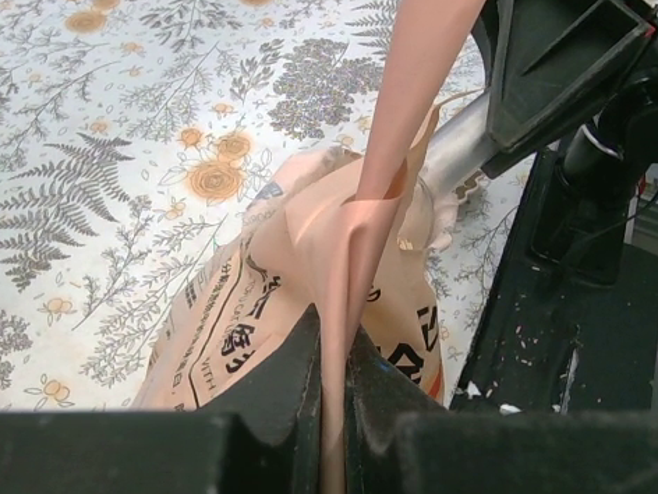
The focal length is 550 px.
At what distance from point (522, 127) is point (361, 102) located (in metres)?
0.298

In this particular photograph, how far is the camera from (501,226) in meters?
0.441

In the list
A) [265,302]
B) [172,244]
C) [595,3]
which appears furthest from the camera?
[172,244]

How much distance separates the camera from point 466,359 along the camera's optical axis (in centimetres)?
37.0

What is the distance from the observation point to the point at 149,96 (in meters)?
0.505

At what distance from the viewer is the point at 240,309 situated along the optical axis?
16.9cm

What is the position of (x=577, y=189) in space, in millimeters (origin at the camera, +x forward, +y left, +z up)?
(446, -206, 48)

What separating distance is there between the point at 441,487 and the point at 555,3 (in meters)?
0.274

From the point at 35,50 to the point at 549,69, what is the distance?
0.494 m

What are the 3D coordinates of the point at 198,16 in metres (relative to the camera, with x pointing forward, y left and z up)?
(0.587, 0.139, 0.246)

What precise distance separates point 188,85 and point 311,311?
43.3 cm

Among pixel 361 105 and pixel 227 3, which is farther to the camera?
pixel 227 3

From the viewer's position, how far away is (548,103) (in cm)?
24.1

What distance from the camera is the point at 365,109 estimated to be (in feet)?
1.684

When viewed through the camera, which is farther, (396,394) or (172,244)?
(172,244)

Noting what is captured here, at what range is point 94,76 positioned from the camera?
51.9cm

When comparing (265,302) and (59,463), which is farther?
(265,302)

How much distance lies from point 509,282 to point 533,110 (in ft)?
0.645

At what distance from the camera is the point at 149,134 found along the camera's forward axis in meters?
0.476

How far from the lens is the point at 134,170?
0.451 m

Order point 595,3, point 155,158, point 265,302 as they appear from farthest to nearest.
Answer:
point 155,158 > point 595,3 > point 265,302

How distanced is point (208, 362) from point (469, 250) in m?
0.297

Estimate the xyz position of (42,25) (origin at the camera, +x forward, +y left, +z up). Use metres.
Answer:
(0.560, 0.292, 0.225)
